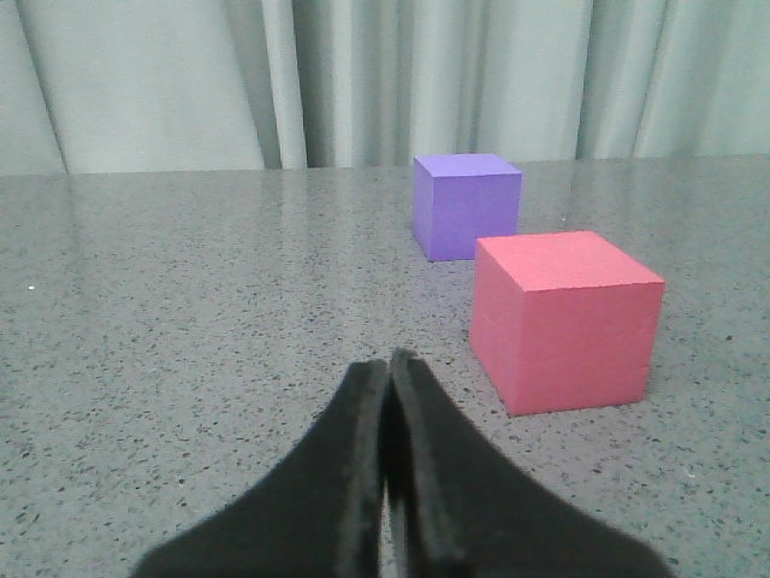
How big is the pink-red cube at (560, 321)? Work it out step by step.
Real span ≈ 8.6 cm
Edges: (471, 327), (658, 316)
Span in the image = √((658 - 471)² + (327 - 316)²) = 187 px
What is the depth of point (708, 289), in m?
0.366
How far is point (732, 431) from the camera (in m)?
0.242
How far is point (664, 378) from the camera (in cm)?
27.7
